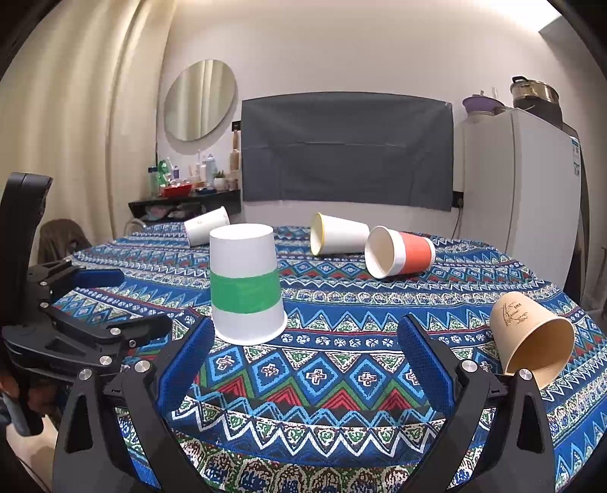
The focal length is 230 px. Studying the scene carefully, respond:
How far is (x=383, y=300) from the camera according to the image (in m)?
0.251

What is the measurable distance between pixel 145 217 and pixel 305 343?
53.91 inches

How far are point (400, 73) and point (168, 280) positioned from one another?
52.74 inches

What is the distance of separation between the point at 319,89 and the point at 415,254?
1114 millimetres

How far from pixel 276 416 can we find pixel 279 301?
99 millimetres

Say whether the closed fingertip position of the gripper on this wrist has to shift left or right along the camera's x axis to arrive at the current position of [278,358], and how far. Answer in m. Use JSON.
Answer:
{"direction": "left", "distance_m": 0.020}

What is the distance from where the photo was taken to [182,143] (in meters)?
1.238

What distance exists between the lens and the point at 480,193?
32.14 inches

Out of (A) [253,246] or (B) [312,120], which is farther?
(B) [312,120]

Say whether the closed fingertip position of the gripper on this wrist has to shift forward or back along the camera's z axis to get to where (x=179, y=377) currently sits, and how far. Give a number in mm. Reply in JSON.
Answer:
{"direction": "back", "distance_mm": 62}

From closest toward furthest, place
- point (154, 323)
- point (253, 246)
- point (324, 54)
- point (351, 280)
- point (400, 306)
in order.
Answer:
point (154, 323), point (253, 246), point (400, 306), point (351, 280), point (324, 54)

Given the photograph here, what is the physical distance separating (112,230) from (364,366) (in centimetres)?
141.0

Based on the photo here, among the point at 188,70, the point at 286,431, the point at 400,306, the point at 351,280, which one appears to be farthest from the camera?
the point at 188,70

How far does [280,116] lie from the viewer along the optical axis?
3.561ft

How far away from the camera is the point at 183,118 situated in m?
1.183

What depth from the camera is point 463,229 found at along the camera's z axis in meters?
1.002

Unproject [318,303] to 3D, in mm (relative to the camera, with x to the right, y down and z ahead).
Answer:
(18, 55, 246)

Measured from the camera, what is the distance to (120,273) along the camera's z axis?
184 millimetres

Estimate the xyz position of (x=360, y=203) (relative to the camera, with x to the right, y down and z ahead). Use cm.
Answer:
(29.5, -24.7, 113.6)

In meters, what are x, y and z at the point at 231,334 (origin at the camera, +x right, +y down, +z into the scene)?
(-0.058, 0.068, 0.180)

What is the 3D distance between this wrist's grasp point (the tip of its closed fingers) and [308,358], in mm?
60

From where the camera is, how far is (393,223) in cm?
112.9

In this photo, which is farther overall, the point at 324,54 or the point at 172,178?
the point at 172,178

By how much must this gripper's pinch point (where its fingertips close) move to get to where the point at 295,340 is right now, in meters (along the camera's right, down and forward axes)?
(-0.007, 0.038, 0.059)

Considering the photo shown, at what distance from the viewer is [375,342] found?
183 millimetres

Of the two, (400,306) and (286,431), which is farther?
(400,306)

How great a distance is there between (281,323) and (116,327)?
5.41 inches
